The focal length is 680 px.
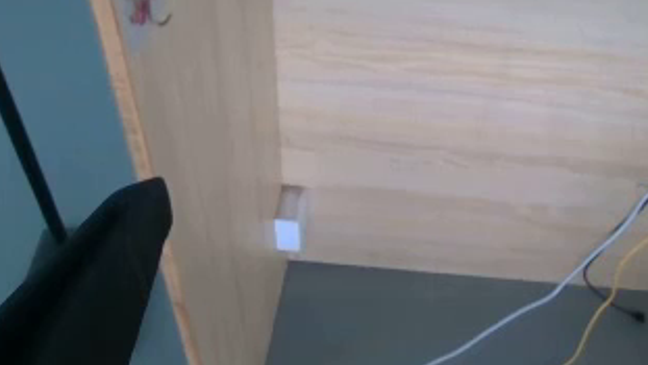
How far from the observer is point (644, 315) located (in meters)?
1.258

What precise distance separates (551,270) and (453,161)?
13.46 inches

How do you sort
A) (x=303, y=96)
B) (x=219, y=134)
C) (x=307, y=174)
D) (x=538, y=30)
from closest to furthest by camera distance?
(x=219, y=134), (x=538, y=30), (x=303, y=96), (x=307, y=174)

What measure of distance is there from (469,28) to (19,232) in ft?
3.069

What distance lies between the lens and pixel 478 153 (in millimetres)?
1116

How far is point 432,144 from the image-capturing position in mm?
1118

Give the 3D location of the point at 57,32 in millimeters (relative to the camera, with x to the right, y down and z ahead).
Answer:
(-605, -341, 1705)

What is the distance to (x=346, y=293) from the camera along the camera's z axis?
1.310m

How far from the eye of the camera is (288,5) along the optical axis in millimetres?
976

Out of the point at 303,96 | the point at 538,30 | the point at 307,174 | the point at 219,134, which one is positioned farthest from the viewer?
the point at 307,174

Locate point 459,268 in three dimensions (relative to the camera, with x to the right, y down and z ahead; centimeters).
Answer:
(26.7, 16.8, 132.2)

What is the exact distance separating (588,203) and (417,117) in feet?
1.135

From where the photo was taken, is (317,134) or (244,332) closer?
(244,332)

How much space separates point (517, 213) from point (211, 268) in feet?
2.131

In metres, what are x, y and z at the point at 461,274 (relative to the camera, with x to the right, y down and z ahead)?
(0.273, 0.181, 1.332)

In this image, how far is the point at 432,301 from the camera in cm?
129.2

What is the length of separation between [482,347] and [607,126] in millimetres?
451

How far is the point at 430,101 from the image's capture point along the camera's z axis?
105.7 cm

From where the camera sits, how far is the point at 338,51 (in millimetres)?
1014

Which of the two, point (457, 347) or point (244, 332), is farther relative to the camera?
point (457, 347)

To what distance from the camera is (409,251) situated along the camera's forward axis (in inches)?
51.55

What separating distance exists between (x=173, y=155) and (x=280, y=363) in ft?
2.372

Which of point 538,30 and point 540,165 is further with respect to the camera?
point 540,165
